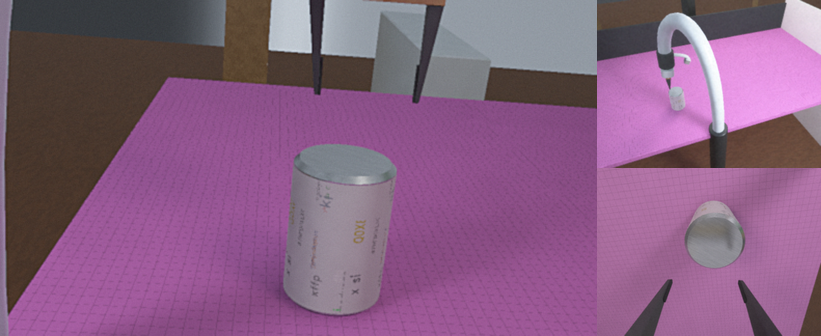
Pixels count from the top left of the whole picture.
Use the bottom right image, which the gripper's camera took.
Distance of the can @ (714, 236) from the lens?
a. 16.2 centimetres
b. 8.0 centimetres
a.
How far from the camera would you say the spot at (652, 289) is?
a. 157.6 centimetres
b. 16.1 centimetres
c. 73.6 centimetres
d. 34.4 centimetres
d.
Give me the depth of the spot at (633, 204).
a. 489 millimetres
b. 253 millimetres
b.
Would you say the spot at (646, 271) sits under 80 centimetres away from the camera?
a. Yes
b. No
a.
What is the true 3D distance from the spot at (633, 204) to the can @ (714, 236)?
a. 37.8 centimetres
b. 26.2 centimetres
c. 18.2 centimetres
c.
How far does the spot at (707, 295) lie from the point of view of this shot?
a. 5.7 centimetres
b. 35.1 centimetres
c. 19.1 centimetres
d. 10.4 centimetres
b.
